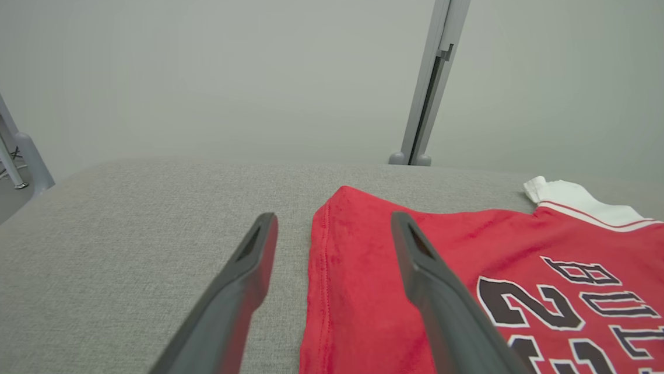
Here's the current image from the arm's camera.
The camera is separated from the red hem @ (319, 280) by 0.22 metres.
Seen from the camera, the point at (298, 24) lies further off than the point at (448, 245) by about 0.34 metres.
In terms of distance to the camera, between the point at (619, 133) and the point at (382, 10) the larger belongs to the point at (619, 133).
The camera sees the point at (555, 137) at a depth of 0.73 metres.
The camera's distance to the point at (189, 85) is greater than its distance to the point at (277, 336) by 0.48 metres.
A straight line from the point at (277, 336) to the red hem @ (319, 280) would be 0.05 metres long.
The direct distance between the point at (298, 24) and the point at (555, 137) works out to 0.71 metres.
